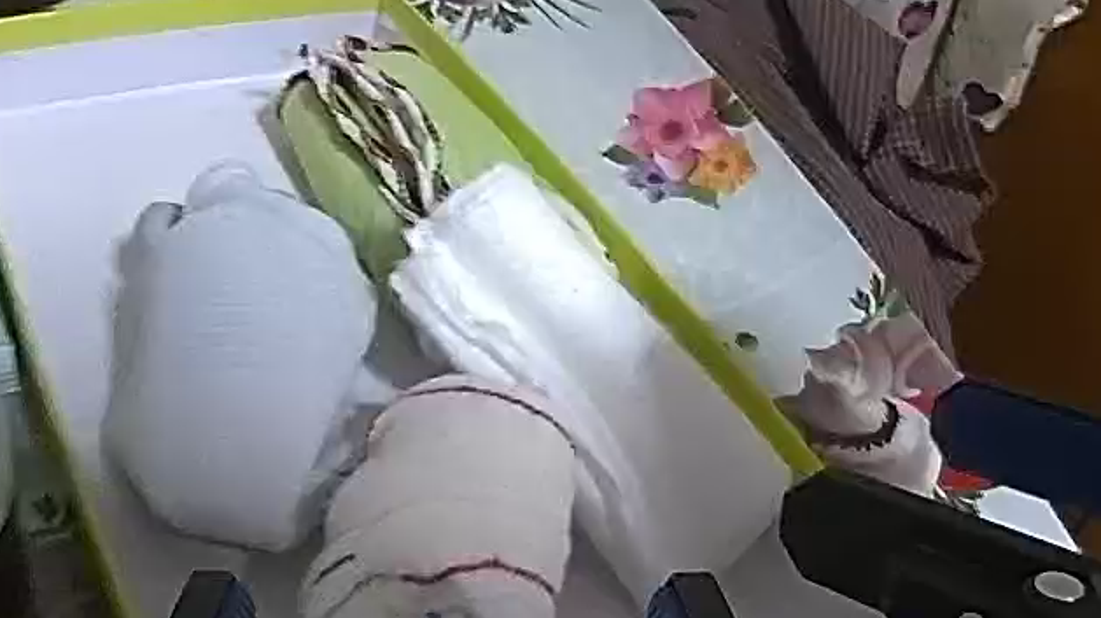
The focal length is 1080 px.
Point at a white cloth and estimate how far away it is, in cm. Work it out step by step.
Position in the image: (511, 286)
Endpoints: (441, 206), (734, 561)
Span in pixels = sqrt((734 - 441)^2 + (561 - 206)^2) = 460 px
Actual span: about 10.2 cm
Depth = focal length * actual span / span in pixels = 1080 * 10.2 / 460 = 23.9 cm
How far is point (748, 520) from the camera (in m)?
0.233
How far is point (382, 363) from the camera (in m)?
0.263
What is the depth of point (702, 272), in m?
0.334
